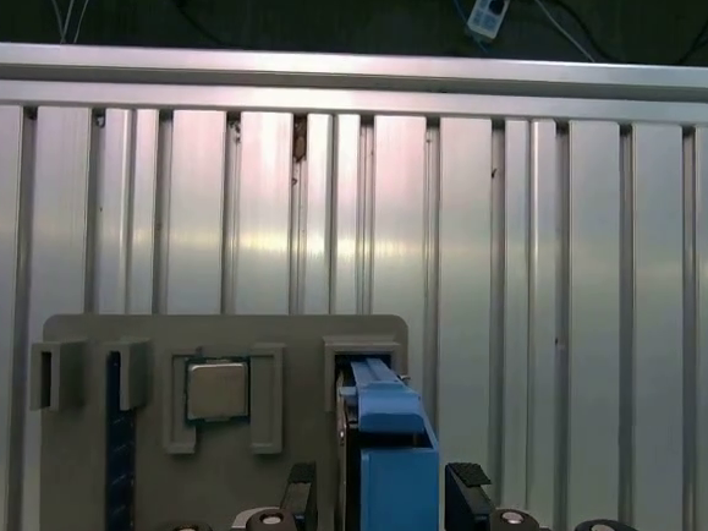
Let me know the depth of the narrow blue memory stick @ (113, 460). Answer in centimeters.
25.0
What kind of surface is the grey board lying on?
A ridged, silver metal surface
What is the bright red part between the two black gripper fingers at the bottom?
The part between the gripper fingers is blue, not red.
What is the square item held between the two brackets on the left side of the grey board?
It looks like a computer processor chip with a silver metal top.
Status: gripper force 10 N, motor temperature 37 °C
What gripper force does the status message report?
The reported gripper force is 10 N.
How wide is the square silver processor chip @ (217, 389), for grasping purposes? Answer in centimeters.
3.2
Compute the depth of the object @ (396, 449) in camera coordinates. Answer in centimeters.
12.7
